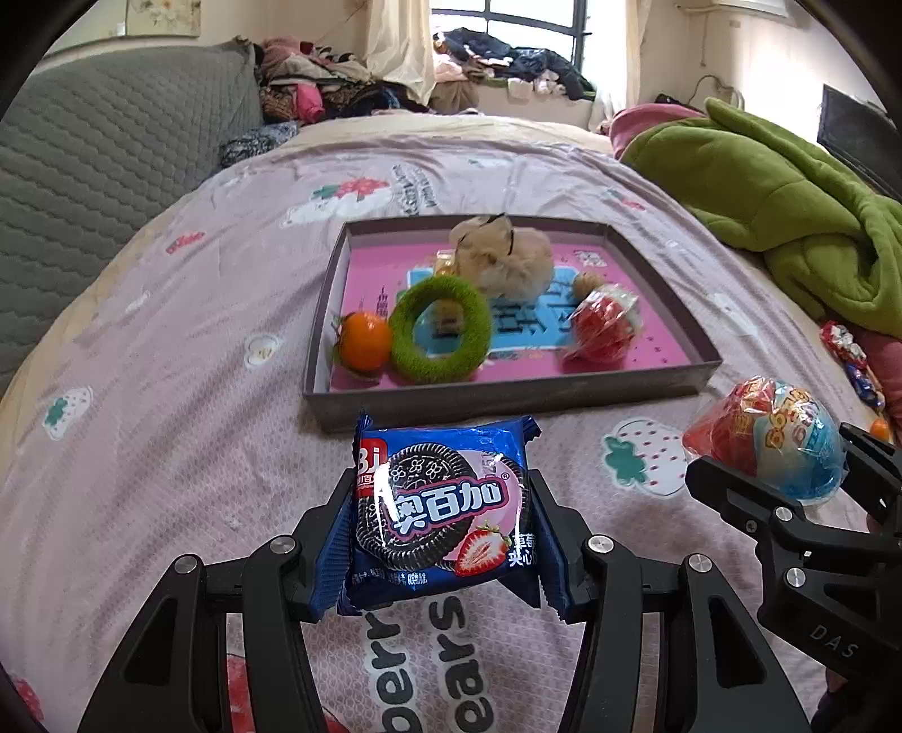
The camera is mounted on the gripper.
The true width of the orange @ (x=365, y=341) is 3.4 cm.
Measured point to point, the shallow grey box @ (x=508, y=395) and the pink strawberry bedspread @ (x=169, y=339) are 29.4 cm apart.
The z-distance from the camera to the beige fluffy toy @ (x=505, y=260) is 23.3 cm.
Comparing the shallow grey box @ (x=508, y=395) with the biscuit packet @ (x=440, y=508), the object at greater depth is the shallow grey box.
